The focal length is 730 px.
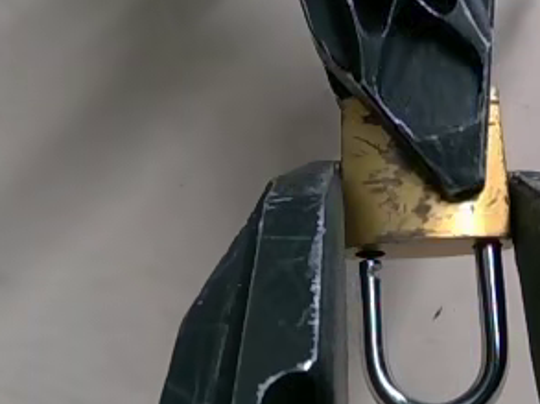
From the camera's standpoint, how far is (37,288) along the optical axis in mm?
147

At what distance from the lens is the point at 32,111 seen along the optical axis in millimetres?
164

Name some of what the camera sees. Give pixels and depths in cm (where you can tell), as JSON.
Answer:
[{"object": "silvery shackle", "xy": [430, 351]}, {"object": "brass padlock", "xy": [422, 207], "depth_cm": 10.1}]

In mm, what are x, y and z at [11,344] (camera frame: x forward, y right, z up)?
(141, -46, -25)

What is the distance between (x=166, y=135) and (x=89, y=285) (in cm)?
4.0

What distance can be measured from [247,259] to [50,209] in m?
0.087

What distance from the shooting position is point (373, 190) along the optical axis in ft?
0.343

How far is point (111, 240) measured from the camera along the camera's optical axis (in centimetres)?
15.7

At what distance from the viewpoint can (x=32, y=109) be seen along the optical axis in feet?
0.540

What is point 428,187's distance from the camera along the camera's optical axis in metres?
0.101

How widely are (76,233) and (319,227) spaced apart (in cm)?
8.4

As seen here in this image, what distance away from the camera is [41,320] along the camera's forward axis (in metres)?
0.144

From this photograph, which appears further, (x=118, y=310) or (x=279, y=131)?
(x=279, y=131)

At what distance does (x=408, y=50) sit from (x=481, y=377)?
46 mm

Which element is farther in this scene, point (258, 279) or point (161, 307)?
point (161, 307)

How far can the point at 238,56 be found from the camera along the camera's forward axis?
0.192 meters

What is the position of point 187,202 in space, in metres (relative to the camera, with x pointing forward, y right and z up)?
(0.167, -0.018, 0.000)

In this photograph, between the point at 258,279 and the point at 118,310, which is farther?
the point at 118,310
